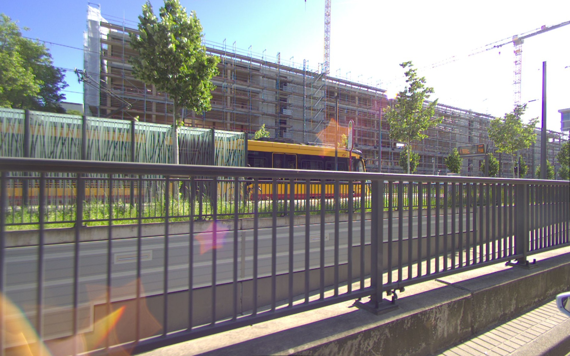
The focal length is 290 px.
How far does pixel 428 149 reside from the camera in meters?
70.9

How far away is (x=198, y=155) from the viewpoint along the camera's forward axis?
9.79m

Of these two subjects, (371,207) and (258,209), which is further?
(258,209)

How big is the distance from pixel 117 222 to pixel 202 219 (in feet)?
5.96

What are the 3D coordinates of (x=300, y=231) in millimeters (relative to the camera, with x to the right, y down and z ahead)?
(394, 1435, 8427)

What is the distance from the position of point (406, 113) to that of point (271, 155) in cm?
677

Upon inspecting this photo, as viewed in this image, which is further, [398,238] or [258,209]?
[398,238]

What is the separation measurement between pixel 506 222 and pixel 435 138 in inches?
3101

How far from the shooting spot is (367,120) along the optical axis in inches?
2777

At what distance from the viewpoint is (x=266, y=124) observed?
48325 millimetres

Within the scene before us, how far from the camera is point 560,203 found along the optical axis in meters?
4.18

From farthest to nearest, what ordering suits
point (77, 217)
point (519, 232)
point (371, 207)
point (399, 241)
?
point (399, 241), point (77, 217), point (519, 232), point (371, 207)

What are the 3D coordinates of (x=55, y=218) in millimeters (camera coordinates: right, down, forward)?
(-4989, 788, 6291)

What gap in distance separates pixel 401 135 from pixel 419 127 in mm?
1137

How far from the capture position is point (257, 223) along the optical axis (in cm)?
790

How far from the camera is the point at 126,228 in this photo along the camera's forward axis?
20.7ft

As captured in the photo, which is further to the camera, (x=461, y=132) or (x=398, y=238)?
(x=461, y=132)

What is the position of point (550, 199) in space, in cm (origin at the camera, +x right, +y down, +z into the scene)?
(367, 26, 406)

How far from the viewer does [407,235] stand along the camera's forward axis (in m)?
11.0

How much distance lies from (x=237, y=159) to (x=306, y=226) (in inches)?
139

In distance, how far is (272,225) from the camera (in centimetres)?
813

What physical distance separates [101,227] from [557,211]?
7.97 m

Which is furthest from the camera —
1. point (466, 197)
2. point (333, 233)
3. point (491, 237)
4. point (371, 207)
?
point (333, 233)
